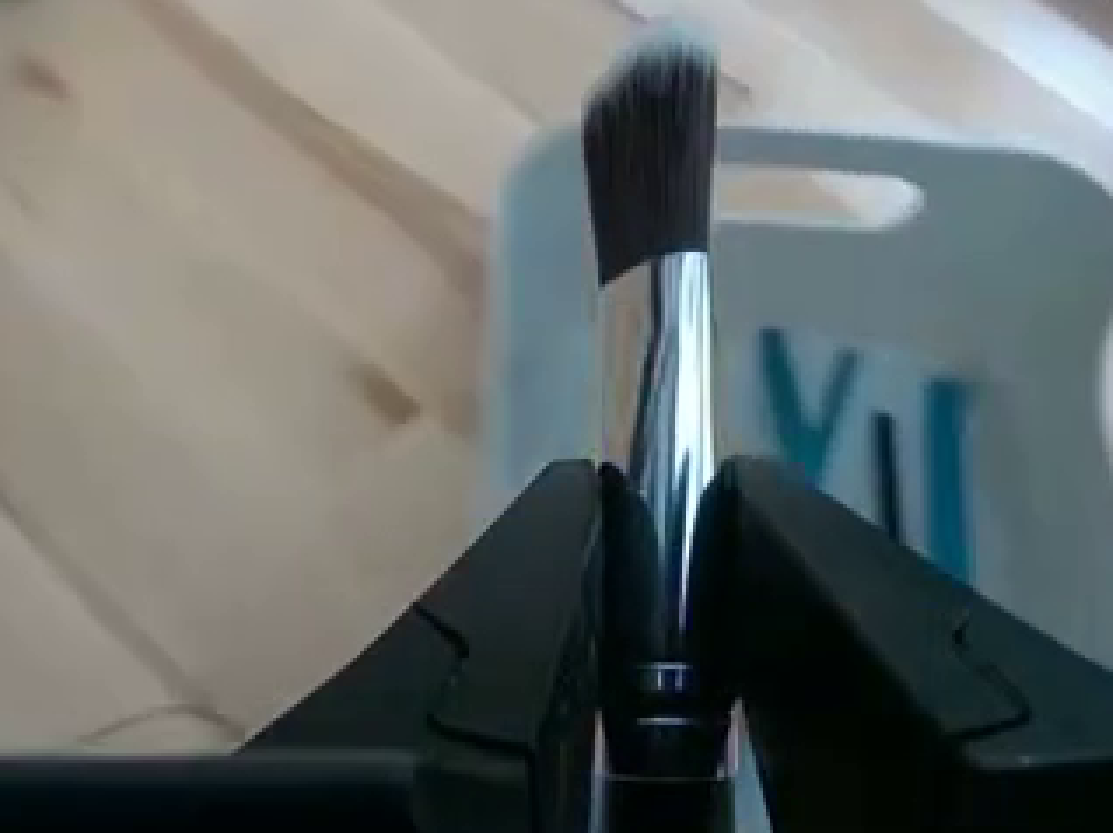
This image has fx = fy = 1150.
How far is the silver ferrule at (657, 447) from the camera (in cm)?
9.9
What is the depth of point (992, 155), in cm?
24.6
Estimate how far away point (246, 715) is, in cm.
25.4
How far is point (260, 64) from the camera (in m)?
0.34
